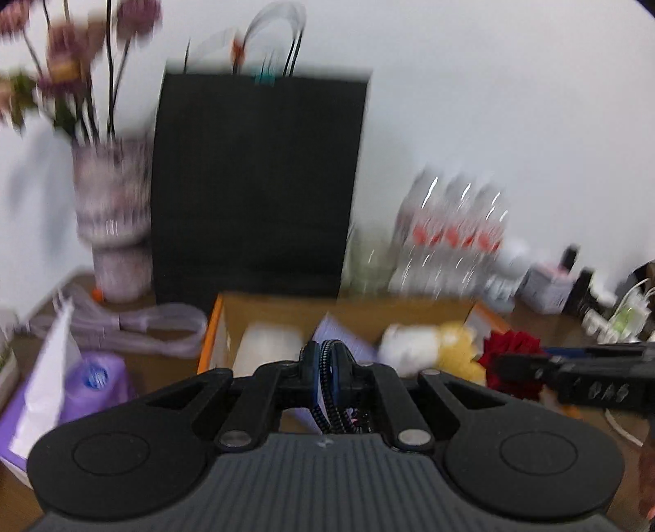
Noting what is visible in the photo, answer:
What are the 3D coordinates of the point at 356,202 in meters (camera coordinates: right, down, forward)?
(0.048, -0.115, 0.480)

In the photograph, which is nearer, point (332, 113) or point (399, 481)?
point (399, 481)

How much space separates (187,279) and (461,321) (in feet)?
1.211

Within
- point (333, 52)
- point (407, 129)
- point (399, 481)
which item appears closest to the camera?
point (399, 481)

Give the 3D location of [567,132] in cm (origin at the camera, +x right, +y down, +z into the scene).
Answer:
(50.3, -29.7, 43.7)

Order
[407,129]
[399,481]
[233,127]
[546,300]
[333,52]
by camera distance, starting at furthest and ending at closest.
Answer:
[546,300], [407,129], [333,52], [233,127], [399,481]

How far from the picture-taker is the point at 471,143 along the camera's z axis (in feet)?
1.462

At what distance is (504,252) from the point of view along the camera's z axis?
48.7 cm

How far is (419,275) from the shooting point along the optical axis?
497 mm

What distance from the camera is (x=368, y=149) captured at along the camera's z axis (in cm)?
44.2

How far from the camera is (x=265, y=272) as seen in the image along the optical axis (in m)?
0.388

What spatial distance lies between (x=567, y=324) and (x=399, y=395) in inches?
25.52

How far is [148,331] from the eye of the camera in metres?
0.342

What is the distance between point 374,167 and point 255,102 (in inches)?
8.64

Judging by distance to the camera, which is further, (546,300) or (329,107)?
(546,300)

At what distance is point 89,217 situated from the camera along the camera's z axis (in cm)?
31.5

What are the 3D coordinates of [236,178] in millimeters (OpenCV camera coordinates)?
(-105, -113, 337)

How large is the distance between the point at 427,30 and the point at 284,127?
305mm

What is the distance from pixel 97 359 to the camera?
0.198m

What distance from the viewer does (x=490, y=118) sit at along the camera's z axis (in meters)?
0.426

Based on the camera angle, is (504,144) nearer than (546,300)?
Yes

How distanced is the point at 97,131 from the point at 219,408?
40.4cm

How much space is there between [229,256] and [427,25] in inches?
18.58
